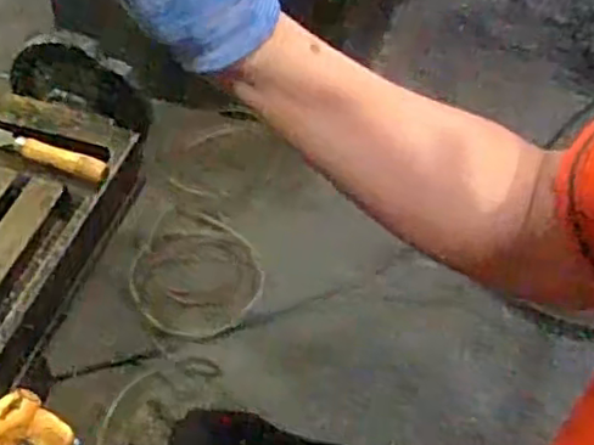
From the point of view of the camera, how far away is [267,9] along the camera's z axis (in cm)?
36.9

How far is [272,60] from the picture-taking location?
0.39m

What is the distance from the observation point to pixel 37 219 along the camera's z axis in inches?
23.62

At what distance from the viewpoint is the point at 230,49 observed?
363mm

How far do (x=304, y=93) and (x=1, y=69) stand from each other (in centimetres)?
222.7

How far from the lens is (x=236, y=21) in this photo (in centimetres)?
35.7

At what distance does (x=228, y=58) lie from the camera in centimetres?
36.7

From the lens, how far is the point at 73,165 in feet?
2.03

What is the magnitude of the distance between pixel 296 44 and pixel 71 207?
0.30 m

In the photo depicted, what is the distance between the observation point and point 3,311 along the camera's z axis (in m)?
0.55

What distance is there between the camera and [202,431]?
739 mm

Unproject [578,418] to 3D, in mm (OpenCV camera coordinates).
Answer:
(113, 80, 357)

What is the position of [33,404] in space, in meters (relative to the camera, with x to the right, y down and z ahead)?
(-0.181, 0.125, 0.530)

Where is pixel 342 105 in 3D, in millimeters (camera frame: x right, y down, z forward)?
(21, -59, 405)

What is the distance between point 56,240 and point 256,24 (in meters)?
0.30
